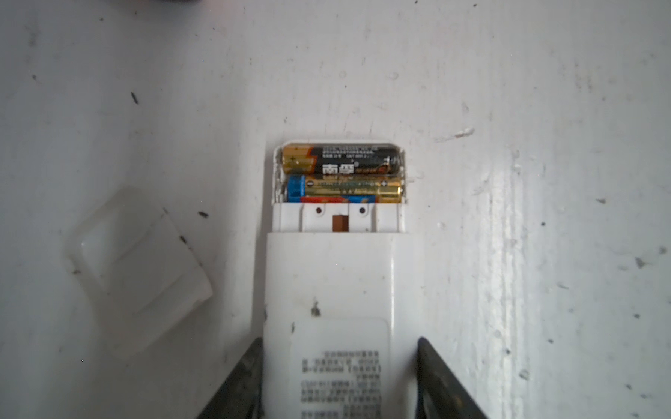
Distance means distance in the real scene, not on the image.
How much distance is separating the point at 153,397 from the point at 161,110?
0.373 ft

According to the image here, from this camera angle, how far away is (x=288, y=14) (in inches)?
4.49

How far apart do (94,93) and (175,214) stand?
6.9cm

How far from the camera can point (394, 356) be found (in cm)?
8.2

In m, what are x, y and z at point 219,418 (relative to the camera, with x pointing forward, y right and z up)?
(0.062, -0.028, -0.047)

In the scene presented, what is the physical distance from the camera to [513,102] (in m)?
0.102

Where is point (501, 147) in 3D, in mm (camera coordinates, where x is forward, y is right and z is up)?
(101, 68, 24)

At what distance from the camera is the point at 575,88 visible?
0.101 metres

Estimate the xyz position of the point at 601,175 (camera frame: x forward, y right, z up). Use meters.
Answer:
(0.097, 0.104, 0.012)

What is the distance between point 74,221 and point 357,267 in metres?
0.127

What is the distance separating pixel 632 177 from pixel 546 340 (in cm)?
6.8

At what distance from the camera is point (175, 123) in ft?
0.375

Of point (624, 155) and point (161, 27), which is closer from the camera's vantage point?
point (624, 155)

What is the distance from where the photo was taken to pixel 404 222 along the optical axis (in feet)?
0.302

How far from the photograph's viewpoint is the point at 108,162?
115mm

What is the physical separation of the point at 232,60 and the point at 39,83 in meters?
0.094

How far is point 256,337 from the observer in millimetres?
104

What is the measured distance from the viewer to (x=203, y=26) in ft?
0.385

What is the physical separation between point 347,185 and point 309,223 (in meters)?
0.019

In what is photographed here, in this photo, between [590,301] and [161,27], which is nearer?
[590,301]
